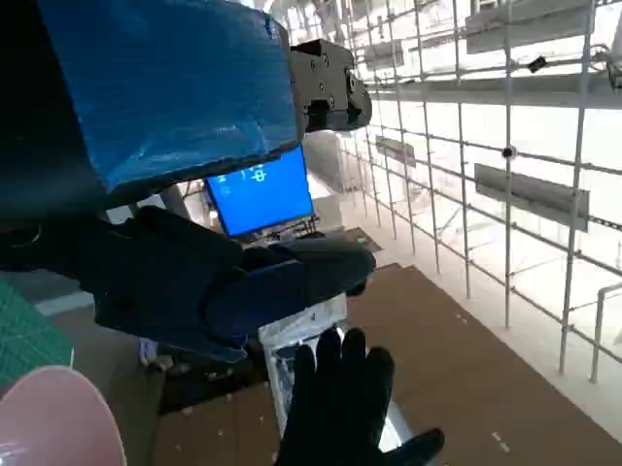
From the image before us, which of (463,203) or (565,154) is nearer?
(565,154)

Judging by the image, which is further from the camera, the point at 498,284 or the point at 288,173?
the point at 498,284

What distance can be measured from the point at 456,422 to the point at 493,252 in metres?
1.674

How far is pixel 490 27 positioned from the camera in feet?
8.602

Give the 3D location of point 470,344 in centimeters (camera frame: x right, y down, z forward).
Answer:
(114.3, 77.3, 268.9)

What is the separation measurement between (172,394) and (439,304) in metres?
2.143

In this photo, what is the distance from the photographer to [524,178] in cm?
278.0

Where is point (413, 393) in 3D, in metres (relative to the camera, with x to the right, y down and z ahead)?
(0.644, 0.983, 2.352)

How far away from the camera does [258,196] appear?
4.175ft

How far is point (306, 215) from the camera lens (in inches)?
55.73

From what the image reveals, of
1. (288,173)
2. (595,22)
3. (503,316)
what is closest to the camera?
(288,173)

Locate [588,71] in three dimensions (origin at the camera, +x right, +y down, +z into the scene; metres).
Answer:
(1.551, -0.913, 2.099)

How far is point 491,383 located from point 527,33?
7.244 feet

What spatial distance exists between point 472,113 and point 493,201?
0.750 meters

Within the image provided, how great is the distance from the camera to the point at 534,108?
2.551 m

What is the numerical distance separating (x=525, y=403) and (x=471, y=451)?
0.494 metres

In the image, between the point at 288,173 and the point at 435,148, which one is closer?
the point at 288,173

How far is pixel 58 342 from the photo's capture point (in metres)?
0.472

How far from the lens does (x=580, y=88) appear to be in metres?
2.160

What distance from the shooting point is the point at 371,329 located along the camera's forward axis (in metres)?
2.930

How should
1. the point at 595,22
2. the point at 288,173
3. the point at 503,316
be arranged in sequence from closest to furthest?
the point at 288,173 < the point at 595,22 < the point at 503,316

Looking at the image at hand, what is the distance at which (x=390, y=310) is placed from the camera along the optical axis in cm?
312.3

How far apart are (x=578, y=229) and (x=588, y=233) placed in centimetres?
5.8
